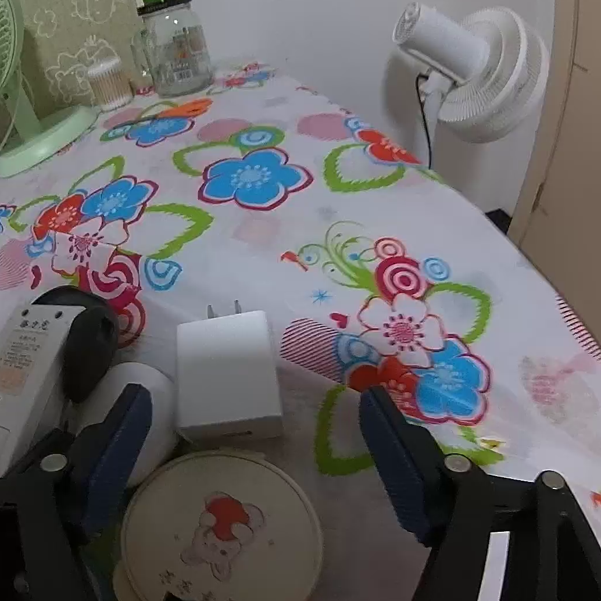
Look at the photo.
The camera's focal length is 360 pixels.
Counting items across the picture from one side, which side, right or left, should you count from for the white plug-in charger seen at [226, 362] to be counted after the white fan seen at [488, 61]?
right
If a horizontal line sweeps up the photo from its bottom edge, which would it touch first, the white fan seen at [488, 61] or the white plug-in charger seen at [226, 362]?
the white plug-in charger
For someone opposite the camera, to bring the white fan seen at [488, 61] closer to the white plug-in charger seen at [226, 362], should I say move it to your right or left?
right
